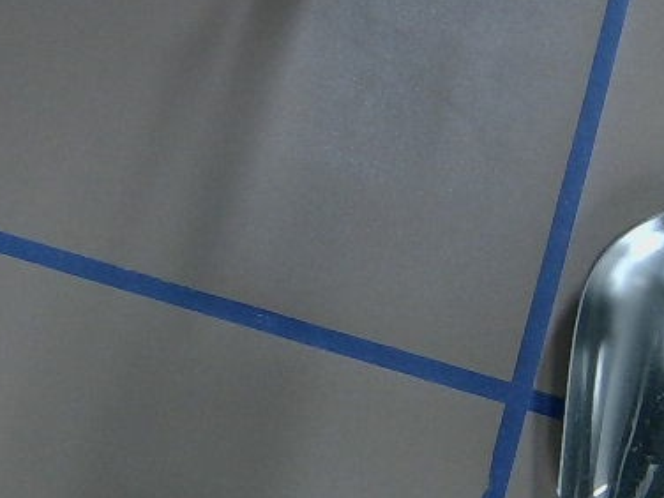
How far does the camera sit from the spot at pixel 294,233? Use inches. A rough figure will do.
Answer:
15 in.
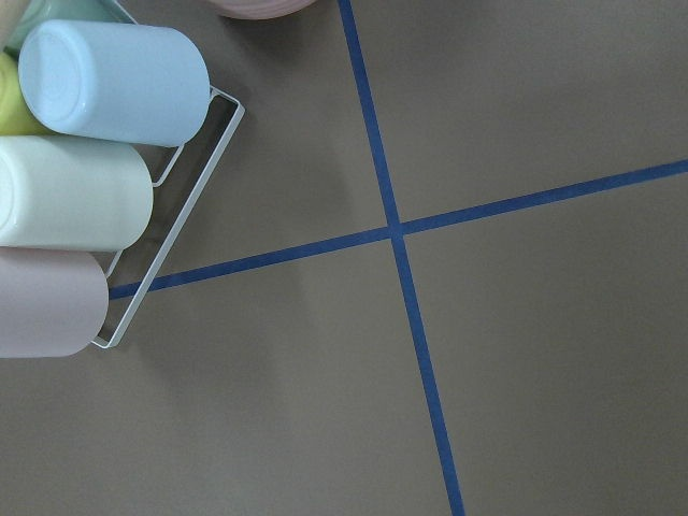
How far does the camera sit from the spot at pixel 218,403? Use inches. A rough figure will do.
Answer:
16 in.
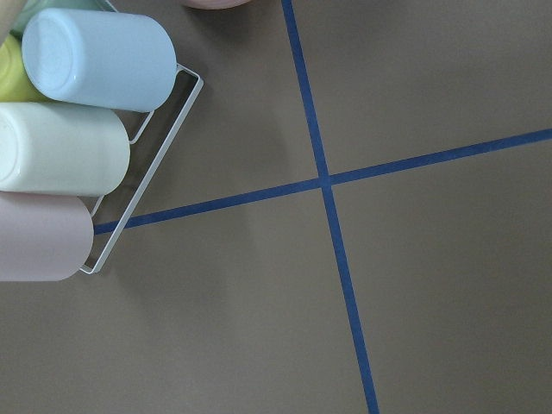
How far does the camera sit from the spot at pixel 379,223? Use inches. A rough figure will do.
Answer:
15 in.
